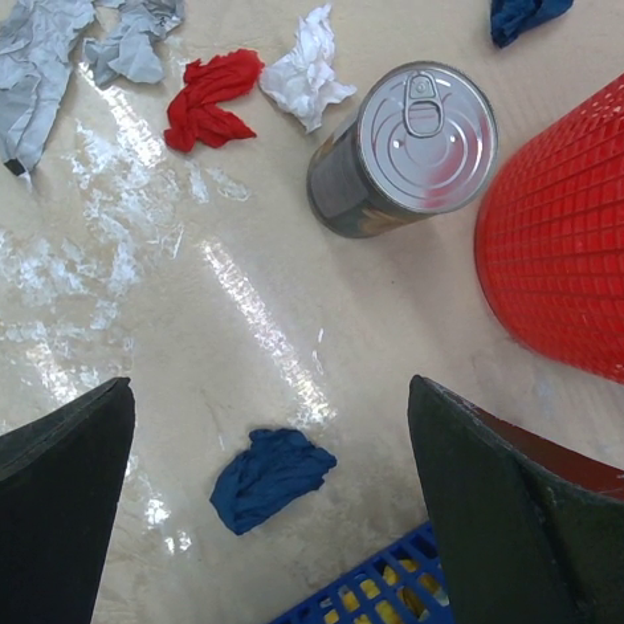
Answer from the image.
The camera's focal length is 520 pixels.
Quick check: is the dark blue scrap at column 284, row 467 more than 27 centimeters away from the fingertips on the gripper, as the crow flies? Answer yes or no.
No.
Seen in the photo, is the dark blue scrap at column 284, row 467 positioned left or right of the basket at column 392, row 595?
Left.
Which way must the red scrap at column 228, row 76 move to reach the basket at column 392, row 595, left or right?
Right.
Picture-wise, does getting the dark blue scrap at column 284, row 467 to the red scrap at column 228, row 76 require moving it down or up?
Up.
